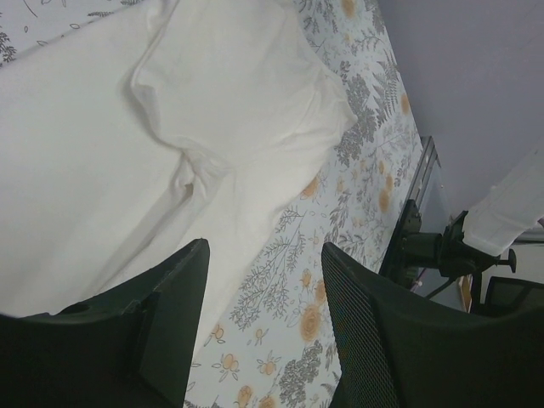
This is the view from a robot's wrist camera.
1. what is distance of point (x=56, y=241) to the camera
Around 200 millimeters.
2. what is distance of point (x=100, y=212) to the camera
Around 219 millimeters.
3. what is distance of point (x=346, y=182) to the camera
Around 462 millimeters.
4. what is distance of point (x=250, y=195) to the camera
Around 304 millimeters.
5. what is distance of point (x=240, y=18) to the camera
Around 307 millimeters.
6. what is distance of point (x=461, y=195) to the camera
Around 812 millimeters.
